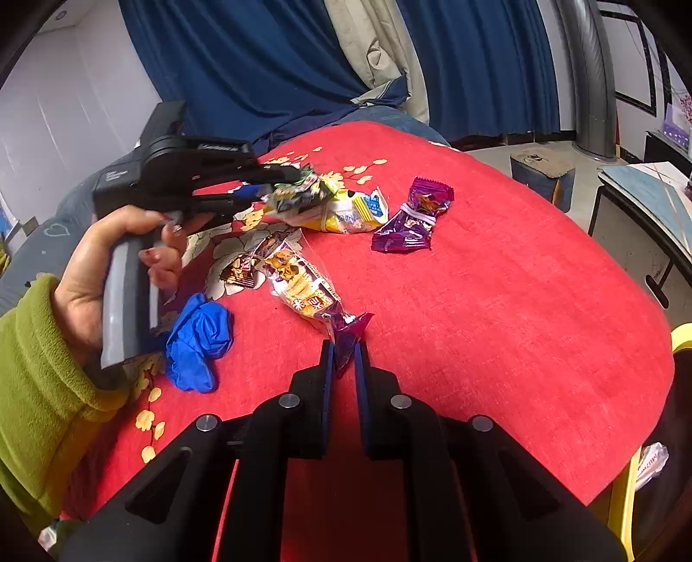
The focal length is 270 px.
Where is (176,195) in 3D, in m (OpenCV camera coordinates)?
(-0.124, -0.065, 0.160)

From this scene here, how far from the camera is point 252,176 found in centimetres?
19.6

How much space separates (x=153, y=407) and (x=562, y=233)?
338mm

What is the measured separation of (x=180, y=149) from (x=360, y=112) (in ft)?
4.284

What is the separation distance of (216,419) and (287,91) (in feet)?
5.672

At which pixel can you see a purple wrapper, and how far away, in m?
(411, 221), 0.192 m

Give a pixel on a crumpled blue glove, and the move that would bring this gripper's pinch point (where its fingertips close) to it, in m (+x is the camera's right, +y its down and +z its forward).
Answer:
(197, 337), offset (-0.101, 0.000, 0.030)

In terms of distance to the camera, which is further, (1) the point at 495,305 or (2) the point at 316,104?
(2) the point at 316,104

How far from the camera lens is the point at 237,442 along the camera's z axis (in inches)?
2.51

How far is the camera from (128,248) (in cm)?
13.7

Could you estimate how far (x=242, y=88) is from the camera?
1.166 m

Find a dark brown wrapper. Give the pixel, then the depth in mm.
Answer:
(242, 270), 215 mm

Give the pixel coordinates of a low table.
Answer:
(649, 190)

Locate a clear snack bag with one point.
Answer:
(303, 290)

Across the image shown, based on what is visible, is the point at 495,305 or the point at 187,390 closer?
the point at 495,305

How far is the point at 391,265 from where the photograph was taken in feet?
0.604

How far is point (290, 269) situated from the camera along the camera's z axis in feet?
0.504

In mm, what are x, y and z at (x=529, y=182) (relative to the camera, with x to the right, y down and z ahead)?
(818, -448, 898)

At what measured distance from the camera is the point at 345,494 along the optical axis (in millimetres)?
90

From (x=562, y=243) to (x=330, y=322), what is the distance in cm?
16.9

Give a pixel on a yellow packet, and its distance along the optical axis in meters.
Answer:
[346, 214], 0.216 meters

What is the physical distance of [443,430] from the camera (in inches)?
2.53

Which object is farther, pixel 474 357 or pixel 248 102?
pixel 248 102
